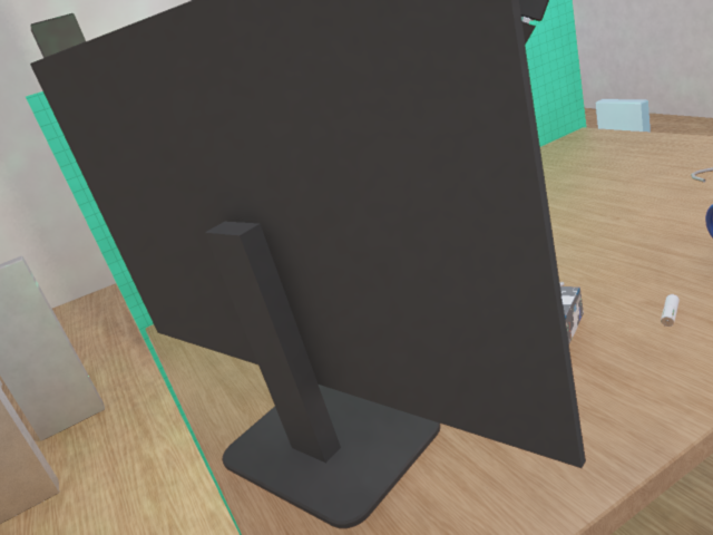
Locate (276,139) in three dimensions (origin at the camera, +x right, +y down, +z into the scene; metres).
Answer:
(-0.064, -0.101, 0.476)

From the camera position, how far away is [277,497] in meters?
0.625

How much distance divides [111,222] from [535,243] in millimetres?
578

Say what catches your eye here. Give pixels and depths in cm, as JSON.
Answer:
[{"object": "battery", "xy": [670, 311], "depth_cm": 70.6}, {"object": "monitor", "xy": [335, 224], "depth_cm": 47.9}]

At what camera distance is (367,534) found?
1.811 ft

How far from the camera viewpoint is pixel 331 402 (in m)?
0.731

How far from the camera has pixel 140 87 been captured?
566mm

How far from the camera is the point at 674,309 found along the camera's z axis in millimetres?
711

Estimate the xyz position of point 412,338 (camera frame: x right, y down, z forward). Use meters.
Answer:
(0.046, 0.058, 0.486)

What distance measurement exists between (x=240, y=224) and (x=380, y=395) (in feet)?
0.676

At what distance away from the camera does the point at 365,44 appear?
376 millimetres

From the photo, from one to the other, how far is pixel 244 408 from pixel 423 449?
27.2cm

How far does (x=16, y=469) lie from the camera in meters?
1.849

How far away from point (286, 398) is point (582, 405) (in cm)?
30.9

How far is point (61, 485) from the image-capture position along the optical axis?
1.967 m
